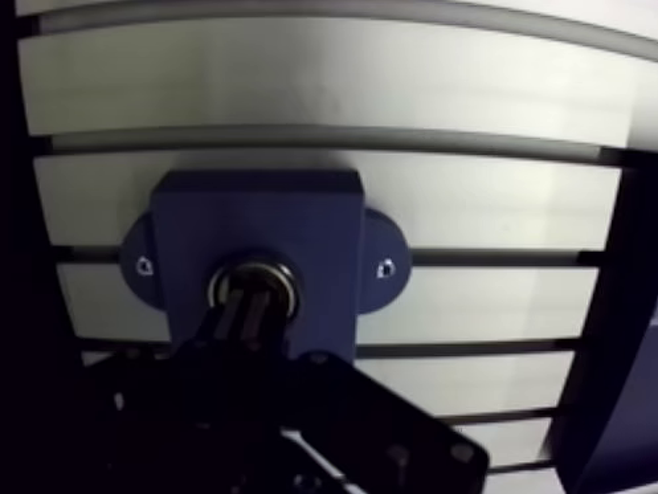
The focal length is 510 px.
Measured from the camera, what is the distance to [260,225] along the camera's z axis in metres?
0.176

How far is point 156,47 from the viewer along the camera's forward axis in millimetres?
169

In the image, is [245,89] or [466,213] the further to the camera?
[466,213]

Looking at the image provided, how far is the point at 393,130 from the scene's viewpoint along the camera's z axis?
19.5cm

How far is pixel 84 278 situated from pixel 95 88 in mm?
86

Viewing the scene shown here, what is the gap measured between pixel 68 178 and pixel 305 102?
10.3cm

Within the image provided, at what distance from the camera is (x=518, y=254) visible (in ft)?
0.722

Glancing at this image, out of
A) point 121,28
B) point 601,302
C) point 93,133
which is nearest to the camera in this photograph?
point 121,28

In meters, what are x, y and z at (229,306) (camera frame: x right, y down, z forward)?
(-0.032, 0.019, 0.160)

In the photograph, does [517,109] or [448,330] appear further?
[448,330]

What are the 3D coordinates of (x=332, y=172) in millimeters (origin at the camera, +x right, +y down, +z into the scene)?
(1, -28, 188)

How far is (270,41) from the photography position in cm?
17.1

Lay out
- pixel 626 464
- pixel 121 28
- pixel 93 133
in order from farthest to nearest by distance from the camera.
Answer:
1. pixel 626 464
2. pixel 93 133
3. pixel 121 28

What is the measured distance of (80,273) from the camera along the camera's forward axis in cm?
21.0

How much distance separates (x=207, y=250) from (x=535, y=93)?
13.8cm

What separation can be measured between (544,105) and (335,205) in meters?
0.093

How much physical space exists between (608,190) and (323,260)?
0.425ft

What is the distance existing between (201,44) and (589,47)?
0.150 metres

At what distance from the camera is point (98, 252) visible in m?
0.213

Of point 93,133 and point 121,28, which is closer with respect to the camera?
point 121,28

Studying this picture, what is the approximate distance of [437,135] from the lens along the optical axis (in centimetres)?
19.6

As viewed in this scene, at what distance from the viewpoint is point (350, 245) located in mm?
179

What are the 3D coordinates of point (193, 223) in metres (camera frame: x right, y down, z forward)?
(-0.047, -0.008, 0.174)
